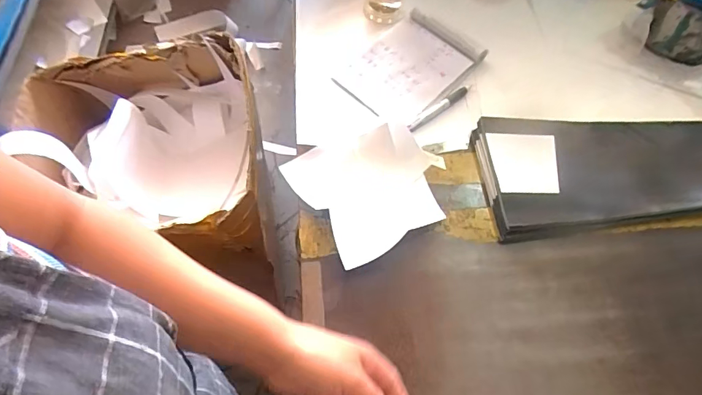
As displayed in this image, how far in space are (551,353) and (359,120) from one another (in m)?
0.366

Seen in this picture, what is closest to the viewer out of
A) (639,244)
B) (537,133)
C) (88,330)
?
(88,330)

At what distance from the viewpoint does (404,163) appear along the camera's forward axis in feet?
1.912

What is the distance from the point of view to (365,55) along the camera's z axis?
27.35 inches

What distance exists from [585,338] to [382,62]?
47.9 centimetres

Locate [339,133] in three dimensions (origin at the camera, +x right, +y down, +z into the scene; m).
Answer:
(-0.016, -0.086, 0.585)

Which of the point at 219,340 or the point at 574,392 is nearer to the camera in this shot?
the point at 219,340

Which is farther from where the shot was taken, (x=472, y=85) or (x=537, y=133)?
(x=472, y=85)

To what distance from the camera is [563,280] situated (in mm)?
521

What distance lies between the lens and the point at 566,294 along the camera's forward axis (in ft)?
1.686

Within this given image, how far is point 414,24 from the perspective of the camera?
713 mm

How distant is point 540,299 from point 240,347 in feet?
1.161

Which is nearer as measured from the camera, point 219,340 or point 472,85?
point 219,340

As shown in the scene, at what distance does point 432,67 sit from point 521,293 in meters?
0.364

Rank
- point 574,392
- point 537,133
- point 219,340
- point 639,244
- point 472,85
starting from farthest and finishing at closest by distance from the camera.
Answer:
point 472,85, point 537,133, point 639,244, point 574,392, point 219,340

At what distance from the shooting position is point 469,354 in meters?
0.480

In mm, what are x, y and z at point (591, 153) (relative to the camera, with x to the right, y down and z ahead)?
(332, -61, 603)

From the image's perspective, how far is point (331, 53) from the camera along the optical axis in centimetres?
69.2

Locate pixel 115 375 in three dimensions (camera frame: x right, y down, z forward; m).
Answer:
(-0.103, 0.078, 0.191)

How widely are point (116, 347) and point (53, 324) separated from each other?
29 mm

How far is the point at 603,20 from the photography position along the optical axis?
2.415 feet

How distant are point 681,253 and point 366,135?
422mm

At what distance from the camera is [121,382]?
0.631 ft
